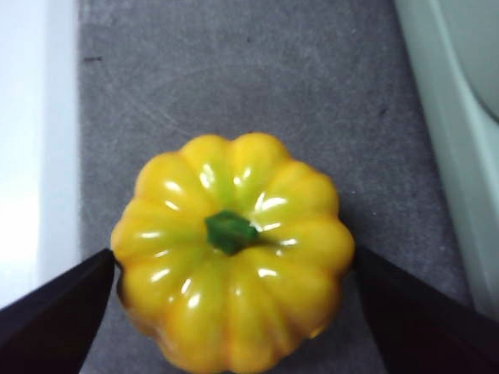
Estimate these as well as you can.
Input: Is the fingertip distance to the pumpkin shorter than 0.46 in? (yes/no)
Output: no
